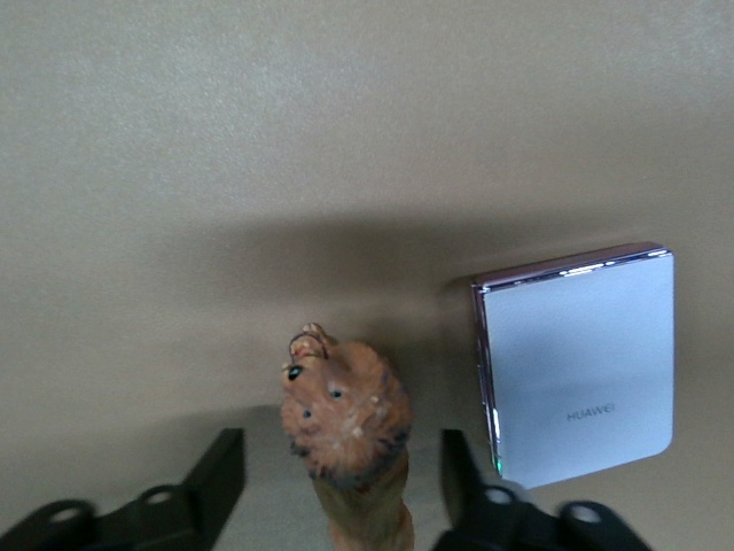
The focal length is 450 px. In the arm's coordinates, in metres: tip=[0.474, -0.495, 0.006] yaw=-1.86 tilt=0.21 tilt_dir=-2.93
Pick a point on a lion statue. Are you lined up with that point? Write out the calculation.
Lion statue: pixel (344, 429)
Going straight down, the gripper lands at: (342, 448)
Offset right in the picture ≈ -0.001 m
Offset up in the picture ≈ 0.041 m
Picture right, in the arm's axes = (cos(yaw), sin(yaw)) = (cos(-1.86), sin(-1.86)) = (-0.285, -0.958)
Picture up, in the arm's axes = (-sin(yaw), cos(yaw)) = (0.958, -0.285)
Move = offset right × picture right + offset up × picture up = -0.001 × (-0.285, -0.958) + 0.041 × (0.958, -0.285) = (0.040, -0.011) m
New position = tip + move = (0.474, -0.495) + (0.040, -0.011) = (0.514, -0.506) m
Distance to move = √(0.040² + (-0.011)²) = 0.041 m
Lined up (within 0.02 m)? 0.041 ≥ 0.02, so no
